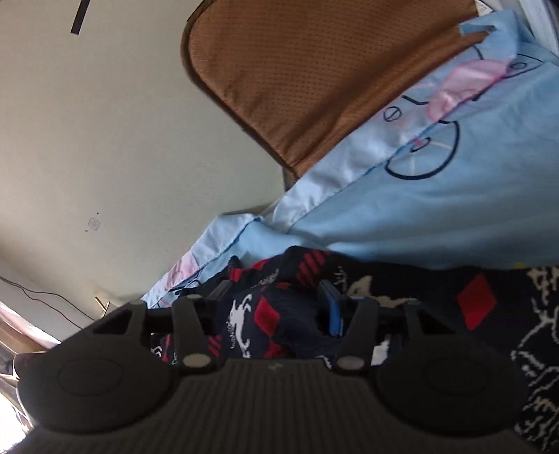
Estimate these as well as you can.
Is point (101, 260) or is point (78, 66) the farther one from the camera? Reply in plain English.
Answer: Point (101, 260) lies farther out.
Is point (202, 106) or is point (440, 321) the farther one from the camera? Reply in plain English.
Answer: Point (202, 106) lies farther out.
Is it more than 0.04 m from the camera to point (115, 327)? Yes or no?
Answer: Yes
Please report the distance between the lens and point (385, 312). (in m) Reply in plain English.
Answer: Approximately 0.083 m.
